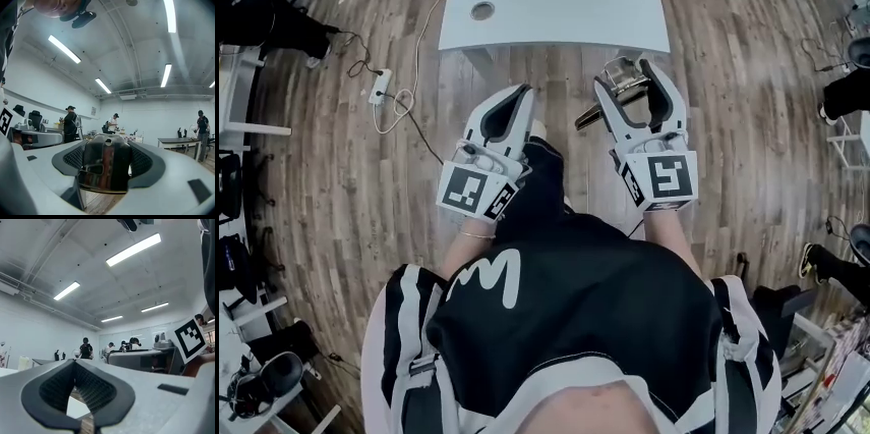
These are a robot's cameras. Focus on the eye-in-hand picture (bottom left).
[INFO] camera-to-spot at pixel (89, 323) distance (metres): 6.01
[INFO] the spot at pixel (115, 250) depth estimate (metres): 2.20
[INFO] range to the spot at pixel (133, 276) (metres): 3.30
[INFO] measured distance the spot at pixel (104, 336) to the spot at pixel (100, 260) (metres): 4.53
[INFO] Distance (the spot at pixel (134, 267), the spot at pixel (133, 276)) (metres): 0.42
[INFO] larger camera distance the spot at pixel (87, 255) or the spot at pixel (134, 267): spot at pixel (134, 267)
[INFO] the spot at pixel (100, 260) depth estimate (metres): 2.45
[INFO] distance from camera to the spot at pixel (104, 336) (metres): 6.16
